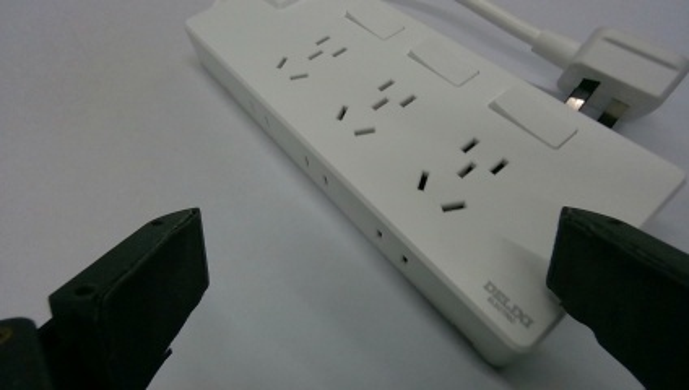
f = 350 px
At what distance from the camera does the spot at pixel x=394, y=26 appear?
6.6 inches
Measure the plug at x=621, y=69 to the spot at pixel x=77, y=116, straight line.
10.2 inches
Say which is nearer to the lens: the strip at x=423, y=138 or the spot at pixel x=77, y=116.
the strip at x=423, y=138
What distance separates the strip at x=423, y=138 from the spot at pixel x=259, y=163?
3.0 inches
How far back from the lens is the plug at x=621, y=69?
5.2 inches
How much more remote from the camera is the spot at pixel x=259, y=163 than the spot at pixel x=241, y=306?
1.4 inches
